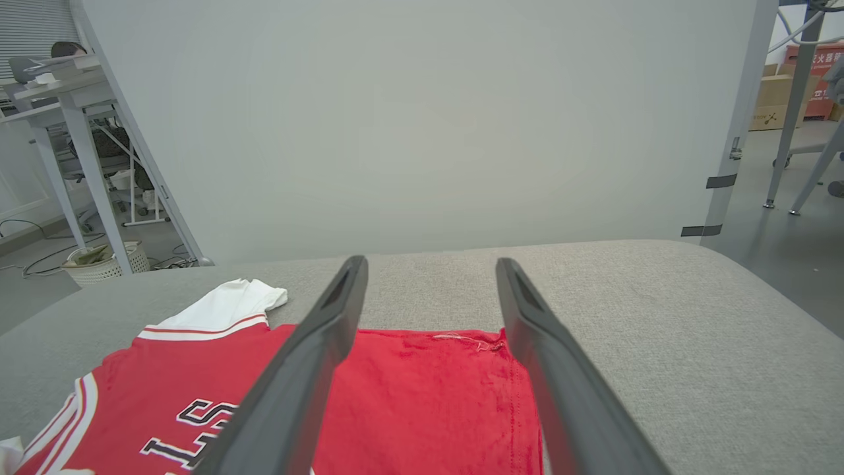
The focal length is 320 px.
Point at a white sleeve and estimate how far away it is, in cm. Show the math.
Pixel: (241, 299)
Edge pixels: (169, 317), (287, 293)
Span in pixels = √((287 - 169)² + (317 - 293)²) = 120 px
Physical span ≈ 15.1 cm
Distance = focal length × physical span / span in pixels = 320 × 15.1 / 120 = 40.3 cm
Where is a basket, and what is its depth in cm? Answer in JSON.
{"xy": [86, 274], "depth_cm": 128.7}
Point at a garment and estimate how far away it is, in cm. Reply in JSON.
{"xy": [432, 410], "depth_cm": 24.6}
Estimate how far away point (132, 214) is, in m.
2.306
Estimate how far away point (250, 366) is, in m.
0.307
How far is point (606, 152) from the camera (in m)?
0.551
